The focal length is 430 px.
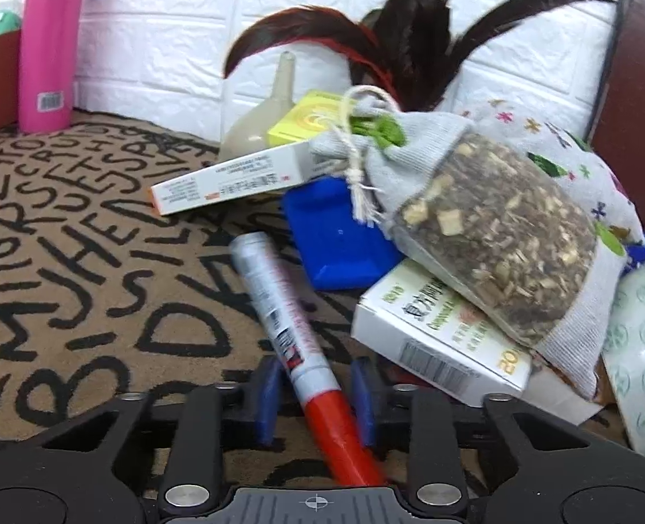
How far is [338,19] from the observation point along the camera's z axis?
0.235 m

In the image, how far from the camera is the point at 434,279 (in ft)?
0.556

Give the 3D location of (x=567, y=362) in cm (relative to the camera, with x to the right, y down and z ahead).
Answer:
(8.4, 3.4, 12.7)

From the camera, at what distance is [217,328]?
0.179m

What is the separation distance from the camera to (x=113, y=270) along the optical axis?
0.653 ft

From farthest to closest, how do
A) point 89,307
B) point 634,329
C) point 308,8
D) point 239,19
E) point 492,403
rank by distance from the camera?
1. point 239,19
2. point 308,8
3. point 89,307
4. point 634,329
5. point 492,403

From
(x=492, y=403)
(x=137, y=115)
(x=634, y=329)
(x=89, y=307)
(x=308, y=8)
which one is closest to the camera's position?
(x=492, y=403)

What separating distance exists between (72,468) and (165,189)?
0.202 meters

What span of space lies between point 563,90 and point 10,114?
53.7cm

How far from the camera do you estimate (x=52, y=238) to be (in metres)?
0.213

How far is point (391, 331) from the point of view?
0.489 feet

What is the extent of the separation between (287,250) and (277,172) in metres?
0.059

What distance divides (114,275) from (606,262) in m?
0.218

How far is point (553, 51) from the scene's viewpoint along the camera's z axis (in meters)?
0.282

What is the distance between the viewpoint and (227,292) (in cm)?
19.9

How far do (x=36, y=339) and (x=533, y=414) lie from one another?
18.3cm

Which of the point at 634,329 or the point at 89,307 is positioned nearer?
the point at 634,329

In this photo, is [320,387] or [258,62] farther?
[258,62]

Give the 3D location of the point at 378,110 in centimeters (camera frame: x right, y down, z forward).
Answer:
(2.2, -5.9, 16.0)

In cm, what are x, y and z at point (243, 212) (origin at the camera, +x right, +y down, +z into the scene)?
(-5.1, -3.2, 27.2)

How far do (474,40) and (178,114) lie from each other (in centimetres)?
29.1

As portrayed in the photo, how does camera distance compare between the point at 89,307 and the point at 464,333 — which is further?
the point at 89,307

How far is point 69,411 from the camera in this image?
0.424ft
